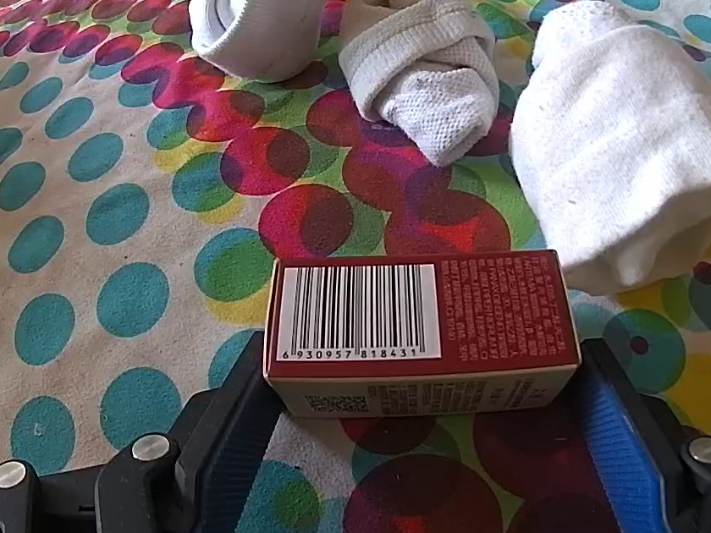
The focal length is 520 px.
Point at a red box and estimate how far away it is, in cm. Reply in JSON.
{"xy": [422, 328], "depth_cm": 10.0}
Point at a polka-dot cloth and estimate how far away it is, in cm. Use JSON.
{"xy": [33, 248], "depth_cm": 14.0}
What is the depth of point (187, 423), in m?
0.082
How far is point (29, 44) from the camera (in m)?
0.216
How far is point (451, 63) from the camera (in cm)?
15.7
